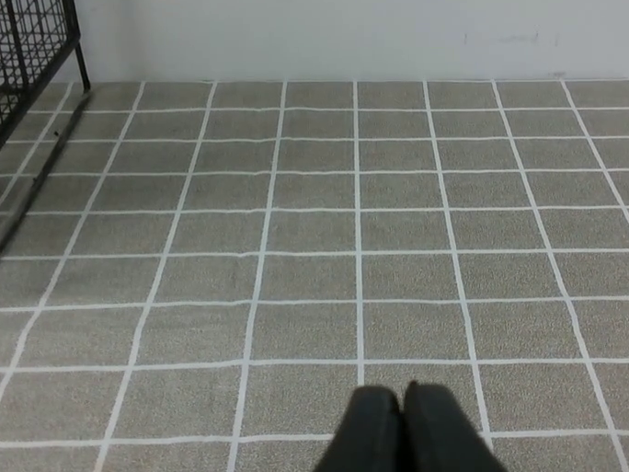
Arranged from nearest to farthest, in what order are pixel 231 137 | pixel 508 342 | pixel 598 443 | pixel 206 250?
pixel 598 443
pixel 508 342
pixel 206 250
pixel 231 137

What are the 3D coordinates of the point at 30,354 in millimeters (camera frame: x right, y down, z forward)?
(-124, 52, 377)

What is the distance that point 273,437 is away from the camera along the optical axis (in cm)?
32.9

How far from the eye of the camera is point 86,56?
0.595m

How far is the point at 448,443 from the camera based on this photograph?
0.309 ft

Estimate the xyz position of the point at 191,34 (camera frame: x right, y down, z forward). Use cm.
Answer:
(-8.4, -13.8, 58.0)

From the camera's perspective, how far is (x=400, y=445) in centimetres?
9.5

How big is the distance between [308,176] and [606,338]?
198mm

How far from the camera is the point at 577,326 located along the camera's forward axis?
37.1cm

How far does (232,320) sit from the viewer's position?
387 millimetres

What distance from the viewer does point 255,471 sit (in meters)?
0.316

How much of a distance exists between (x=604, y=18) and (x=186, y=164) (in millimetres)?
294

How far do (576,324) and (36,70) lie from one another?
35.8cm

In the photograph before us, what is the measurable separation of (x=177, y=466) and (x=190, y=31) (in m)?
0.346

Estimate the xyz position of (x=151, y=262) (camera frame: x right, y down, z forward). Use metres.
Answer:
(-0.082, 0.013, 0.426)

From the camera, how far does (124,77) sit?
60.3 centimetres

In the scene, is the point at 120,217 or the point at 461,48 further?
the point at 461,48

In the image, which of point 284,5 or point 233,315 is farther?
point 284,5

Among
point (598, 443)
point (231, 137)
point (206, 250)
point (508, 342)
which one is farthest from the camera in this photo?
point (231, 137)

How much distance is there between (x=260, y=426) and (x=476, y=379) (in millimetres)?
92

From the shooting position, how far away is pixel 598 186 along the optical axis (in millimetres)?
462

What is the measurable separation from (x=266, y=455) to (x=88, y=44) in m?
0.369

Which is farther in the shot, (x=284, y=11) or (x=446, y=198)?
(x=284, y=11)
